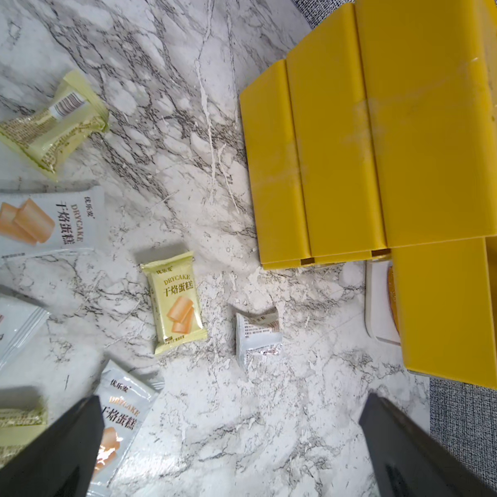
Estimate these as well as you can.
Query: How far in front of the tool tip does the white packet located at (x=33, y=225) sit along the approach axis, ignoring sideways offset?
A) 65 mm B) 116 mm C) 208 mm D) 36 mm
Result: B
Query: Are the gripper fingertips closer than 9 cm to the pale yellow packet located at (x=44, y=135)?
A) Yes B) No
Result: B
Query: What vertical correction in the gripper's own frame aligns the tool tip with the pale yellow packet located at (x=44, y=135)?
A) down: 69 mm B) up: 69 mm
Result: B
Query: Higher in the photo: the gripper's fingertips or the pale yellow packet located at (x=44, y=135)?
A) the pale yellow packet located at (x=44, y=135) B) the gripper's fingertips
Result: A
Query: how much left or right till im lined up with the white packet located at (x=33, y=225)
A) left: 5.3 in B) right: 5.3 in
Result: A
